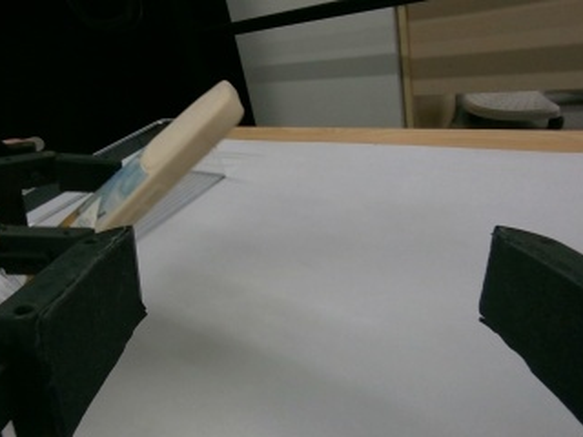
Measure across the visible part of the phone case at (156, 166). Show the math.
Physical span ≈ 9.6 cm
Edges: (94, 229), (233, 90)
Span in the image = sqrt((233 - 94)^2 + (229 - 90)^2) = 197 px
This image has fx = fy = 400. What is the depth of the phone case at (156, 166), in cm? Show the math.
Depth = focal length * physical span / span in the image = 400 * 9.6 / 197 = 19.5 cm
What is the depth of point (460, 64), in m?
1.329
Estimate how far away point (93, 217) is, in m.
0.203
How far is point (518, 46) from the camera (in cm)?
120.9
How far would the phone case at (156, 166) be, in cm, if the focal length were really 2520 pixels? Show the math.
Depth = focal length * physical span / span in the image = 2520 * 9.6 / 197 = 122.8 cm
